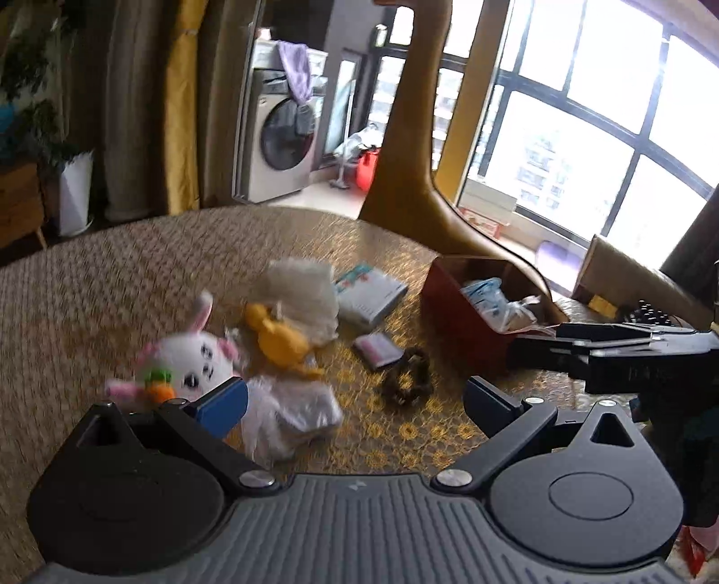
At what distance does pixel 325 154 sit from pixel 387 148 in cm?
170.1

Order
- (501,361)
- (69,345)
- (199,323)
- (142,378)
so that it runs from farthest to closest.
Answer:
(501,361), (69,345), (199,323), (142,378)

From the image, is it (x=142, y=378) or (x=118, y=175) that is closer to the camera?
(x=142, y=378)

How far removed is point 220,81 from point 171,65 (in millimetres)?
263

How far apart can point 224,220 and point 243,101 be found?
43.41 inches

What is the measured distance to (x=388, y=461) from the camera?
0.288 metres

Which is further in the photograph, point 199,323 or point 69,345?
point 69,345

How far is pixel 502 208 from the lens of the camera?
2.139m

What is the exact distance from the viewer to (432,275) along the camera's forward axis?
1.628ft

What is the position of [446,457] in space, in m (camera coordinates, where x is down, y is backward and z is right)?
(0.157, -0.299, 0.089)

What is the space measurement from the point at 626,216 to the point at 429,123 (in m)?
2.177

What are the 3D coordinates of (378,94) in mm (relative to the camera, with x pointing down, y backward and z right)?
(-1723, -2462, 191)

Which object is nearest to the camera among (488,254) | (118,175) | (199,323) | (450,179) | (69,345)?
(199,323)

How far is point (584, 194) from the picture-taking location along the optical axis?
2.029 m

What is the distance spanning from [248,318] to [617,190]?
2.692 meters

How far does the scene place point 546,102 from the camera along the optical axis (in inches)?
72.30

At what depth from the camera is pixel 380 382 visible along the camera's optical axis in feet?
1.200

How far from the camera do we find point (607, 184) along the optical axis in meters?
1.890

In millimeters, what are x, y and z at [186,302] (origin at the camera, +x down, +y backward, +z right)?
(4, -402, -222)

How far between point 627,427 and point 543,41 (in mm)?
2730

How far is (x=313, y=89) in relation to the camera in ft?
5.876

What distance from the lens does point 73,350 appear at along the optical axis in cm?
28.9

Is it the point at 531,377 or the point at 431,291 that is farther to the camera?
the point at 431,291
